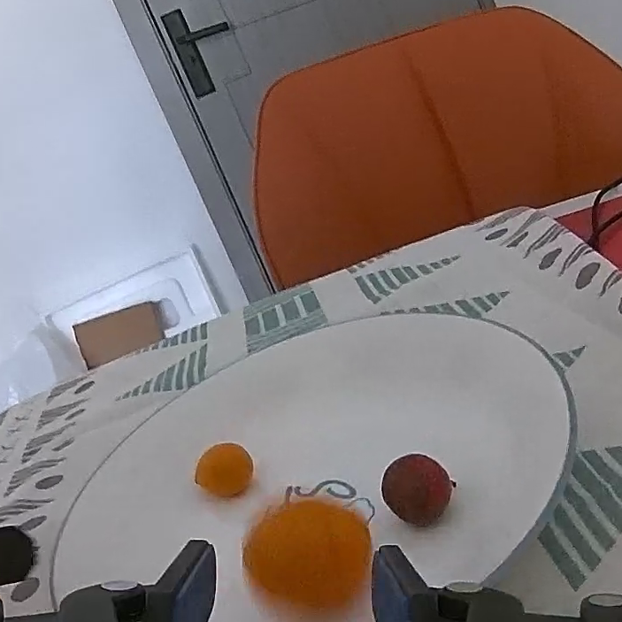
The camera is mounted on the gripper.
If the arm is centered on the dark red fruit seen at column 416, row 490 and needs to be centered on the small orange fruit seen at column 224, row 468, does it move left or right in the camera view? Left.
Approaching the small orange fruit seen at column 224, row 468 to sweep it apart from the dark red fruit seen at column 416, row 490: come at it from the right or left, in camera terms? Right.
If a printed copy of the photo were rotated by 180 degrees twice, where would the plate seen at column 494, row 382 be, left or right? Right.
